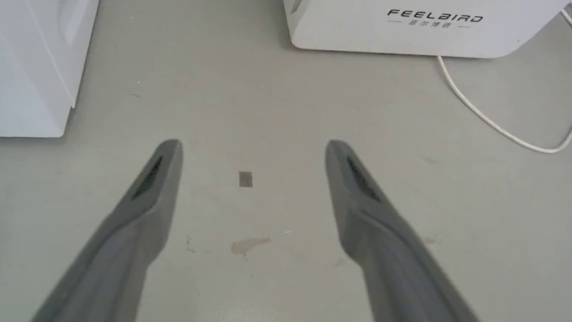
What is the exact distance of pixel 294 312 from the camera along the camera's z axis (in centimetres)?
39.8

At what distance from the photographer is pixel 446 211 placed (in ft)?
1.63

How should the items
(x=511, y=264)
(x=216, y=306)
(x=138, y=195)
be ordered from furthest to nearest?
(x=511, y=264) → (x=216, y=306) → (x=138, y=195)

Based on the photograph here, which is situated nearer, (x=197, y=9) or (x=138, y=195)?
(x=138, y=195)

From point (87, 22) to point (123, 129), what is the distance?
166mm

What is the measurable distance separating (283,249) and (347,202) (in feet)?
1.13

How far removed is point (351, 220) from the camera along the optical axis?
0.09 metres

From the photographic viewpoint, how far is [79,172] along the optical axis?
1.330 feet

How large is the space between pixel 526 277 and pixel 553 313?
46mm

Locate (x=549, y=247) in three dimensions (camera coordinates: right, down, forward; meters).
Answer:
(0.338, 0.110, 0.506)

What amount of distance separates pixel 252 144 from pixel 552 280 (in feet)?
1.34

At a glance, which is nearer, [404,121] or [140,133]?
[140,133]

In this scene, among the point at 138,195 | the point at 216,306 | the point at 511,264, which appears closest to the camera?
the point at 138,195

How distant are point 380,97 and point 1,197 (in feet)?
1.68

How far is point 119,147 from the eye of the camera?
1.415 feet

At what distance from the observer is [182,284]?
383 mm

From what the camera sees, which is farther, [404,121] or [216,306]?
[404,121]

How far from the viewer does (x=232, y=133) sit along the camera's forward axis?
1.567ft

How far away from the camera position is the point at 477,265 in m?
0.47

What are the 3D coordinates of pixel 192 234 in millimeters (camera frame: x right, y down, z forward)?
(-106, 82, 407)

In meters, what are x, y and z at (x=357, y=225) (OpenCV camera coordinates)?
(0.017, 0.015, 0.090)

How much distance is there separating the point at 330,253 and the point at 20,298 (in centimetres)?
32.7

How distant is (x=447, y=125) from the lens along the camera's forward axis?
0.56m
